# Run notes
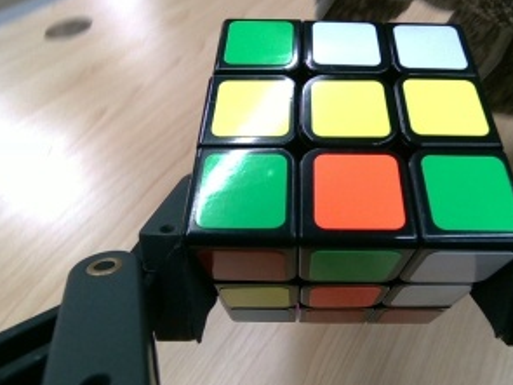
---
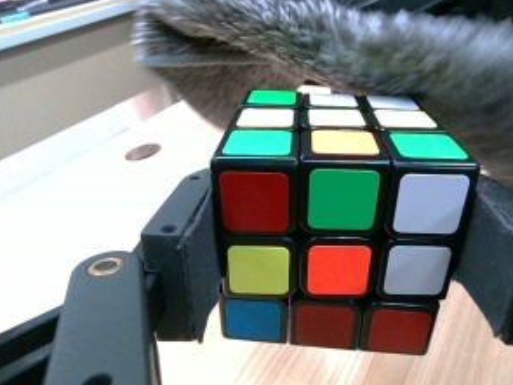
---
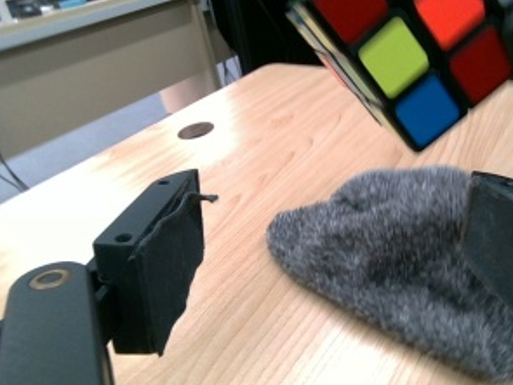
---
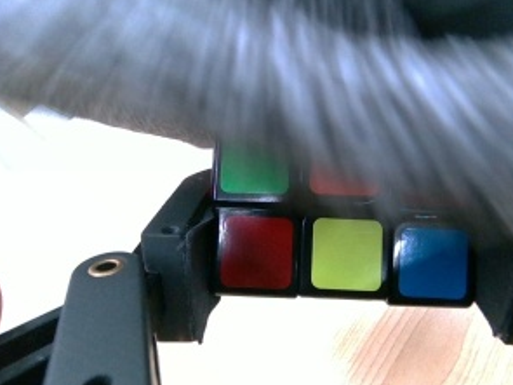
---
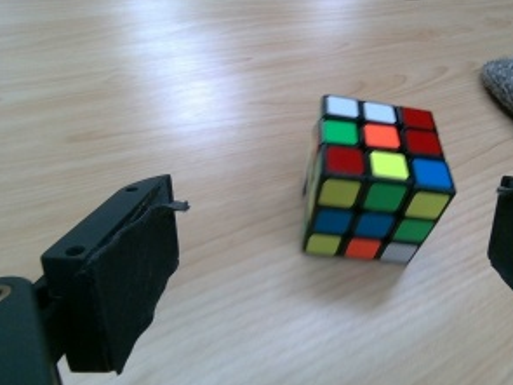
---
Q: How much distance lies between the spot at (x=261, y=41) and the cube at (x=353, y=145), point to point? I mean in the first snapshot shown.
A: About 3.1 cm.
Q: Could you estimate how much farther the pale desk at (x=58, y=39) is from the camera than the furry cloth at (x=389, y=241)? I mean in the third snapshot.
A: About 121.4 cm.
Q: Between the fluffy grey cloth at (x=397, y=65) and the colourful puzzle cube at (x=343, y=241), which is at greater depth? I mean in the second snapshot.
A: The fluffy grey cloth.
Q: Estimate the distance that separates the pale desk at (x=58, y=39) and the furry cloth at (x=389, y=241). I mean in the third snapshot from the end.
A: About 155.7 cm.
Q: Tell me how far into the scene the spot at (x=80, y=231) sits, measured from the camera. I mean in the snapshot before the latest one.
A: About 33.7 cm.
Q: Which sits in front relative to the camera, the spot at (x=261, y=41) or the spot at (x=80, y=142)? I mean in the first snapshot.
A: The spot at (x=261, y=41).
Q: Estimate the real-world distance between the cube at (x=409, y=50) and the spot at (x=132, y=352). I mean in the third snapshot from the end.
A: About 9.7 cm.
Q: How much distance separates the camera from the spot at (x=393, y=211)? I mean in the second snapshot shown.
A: About 7.1 cm.
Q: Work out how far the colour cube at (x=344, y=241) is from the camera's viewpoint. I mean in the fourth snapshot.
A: About 8.1 cm.
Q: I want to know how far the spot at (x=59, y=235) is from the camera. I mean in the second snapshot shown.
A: About 39.0 cm.
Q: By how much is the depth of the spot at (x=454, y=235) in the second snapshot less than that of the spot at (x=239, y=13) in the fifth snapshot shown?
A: 29.6 cm.
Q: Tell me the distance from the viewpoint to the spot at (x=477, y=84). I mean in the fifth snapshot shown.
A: About 30.8 cm.
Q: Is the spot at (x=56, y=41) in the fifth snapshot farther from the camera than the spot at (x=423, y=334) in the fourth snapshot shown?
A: Yes.
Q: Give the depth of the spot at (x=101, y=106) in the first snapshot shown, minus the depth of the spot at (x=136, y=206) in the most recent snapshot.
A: 22.5 cm.
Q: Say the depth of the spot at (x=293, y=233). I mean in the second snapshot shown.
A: About 7.8 cm.
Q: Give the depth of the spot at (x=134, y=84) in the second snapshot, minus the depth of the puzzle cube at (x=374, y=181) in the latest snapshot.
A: 164.6 cm.
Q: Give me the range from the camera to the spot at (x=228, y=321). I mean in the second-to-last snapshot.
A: About 22.6 cm.
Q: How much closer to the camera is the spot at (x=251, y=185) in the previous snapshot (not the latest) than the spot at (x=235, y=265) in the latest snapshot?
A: 10.0 cm.
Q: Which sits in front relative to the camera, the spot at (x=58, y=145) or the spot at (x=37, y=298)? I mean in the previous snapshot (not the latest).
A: The spot at (x=37, y=298).
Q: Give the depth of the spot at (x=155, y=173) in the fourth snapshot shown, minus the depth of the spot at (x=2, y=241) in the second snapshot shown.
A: -5.6 cm.
